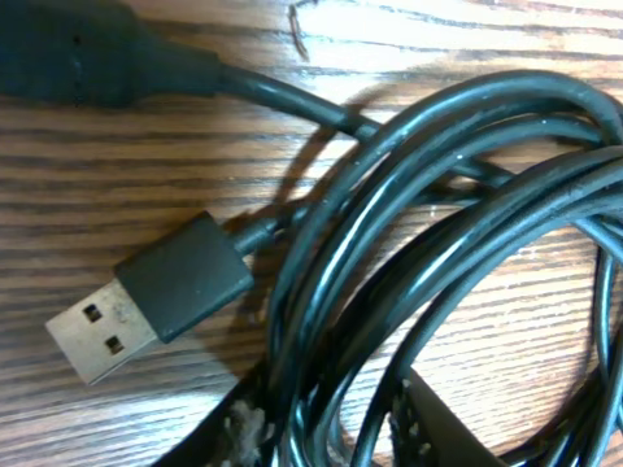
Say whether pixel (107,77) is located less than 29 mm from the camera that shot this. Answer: no
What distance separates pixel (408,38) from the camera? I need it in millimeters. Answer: Roughly 74 mm.
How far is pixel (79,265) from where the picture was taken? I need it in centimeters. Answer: It's about 7.6 cm away.
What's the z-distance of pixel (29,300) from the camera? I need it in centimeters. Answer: Its depth is about 7.6 cm.
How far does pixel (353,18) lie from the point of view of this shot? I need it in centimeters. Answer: Depth: 7.0 cm.
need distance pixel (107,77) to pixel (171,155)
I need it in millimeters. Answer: I'd say 15 mm.
